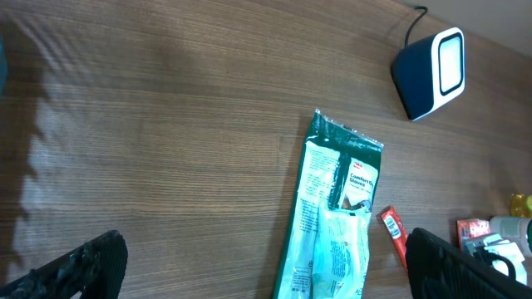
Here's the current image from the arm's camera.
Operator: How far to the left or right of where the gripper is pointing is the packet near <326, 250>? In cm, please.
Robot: 6.9 cm right to line up with the packet near <326, 250>.
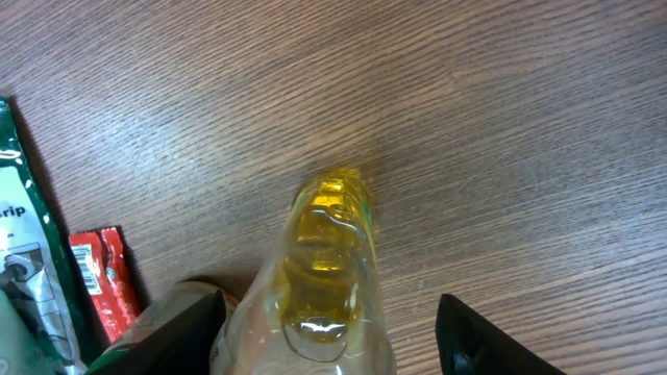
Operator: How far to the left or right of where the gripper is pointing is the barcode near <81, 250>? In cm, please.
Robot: 15.6 cm left to line up with the barcode near <81, 250>.
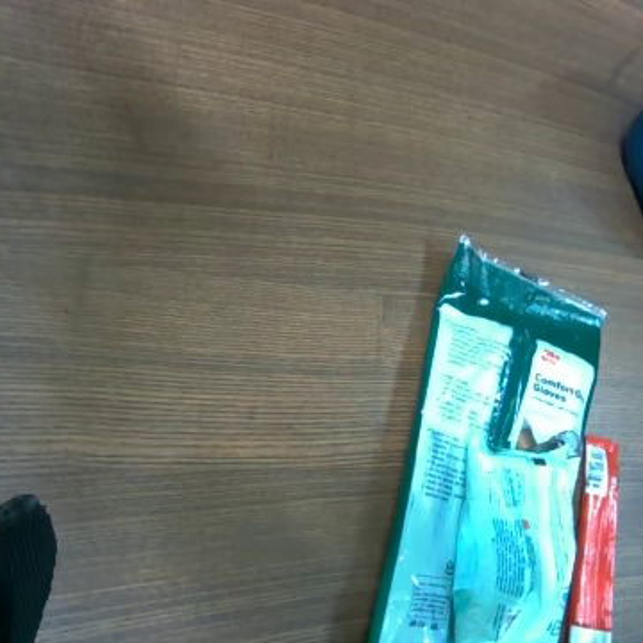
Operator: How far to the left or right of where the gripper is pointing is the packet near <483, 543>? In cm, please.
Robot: 6.9 cm right to line up with the packet near <483, 543>.
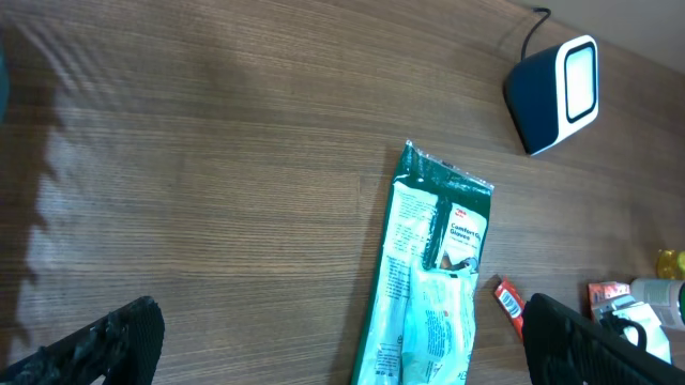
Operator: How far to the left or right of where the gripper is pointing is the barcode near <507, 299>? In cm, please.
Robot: 19.0 cm right to line up with the barcode near <507, 299>.
